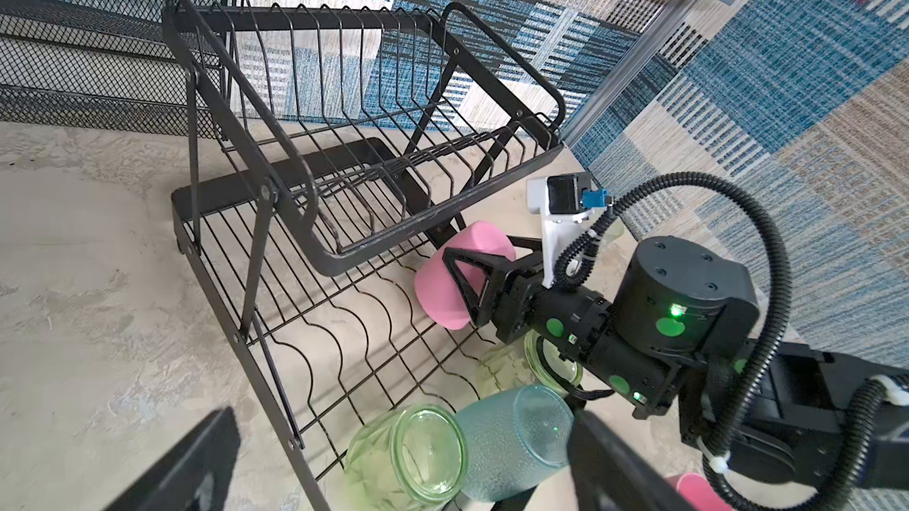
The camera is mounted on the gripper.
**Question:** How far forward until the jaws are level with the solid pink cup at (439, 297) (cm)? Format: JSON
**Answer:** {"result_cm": 27.0}

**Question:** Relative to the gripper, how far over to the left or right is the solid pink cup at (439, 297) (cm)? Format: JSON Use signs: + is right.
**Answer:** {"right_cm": 4.6}

